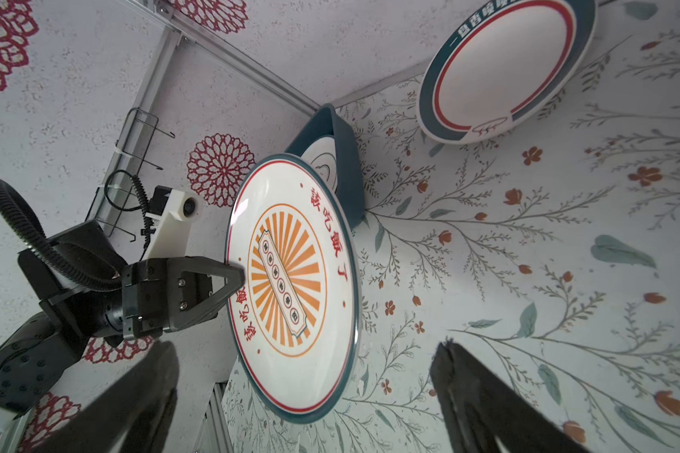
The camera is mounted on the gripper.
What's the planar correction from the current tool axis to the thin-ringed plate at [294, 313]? 1.1 cm to the left / 7.4 cm down.
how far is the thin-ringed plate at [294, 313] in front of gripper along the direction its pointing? 8.8 cm forward.
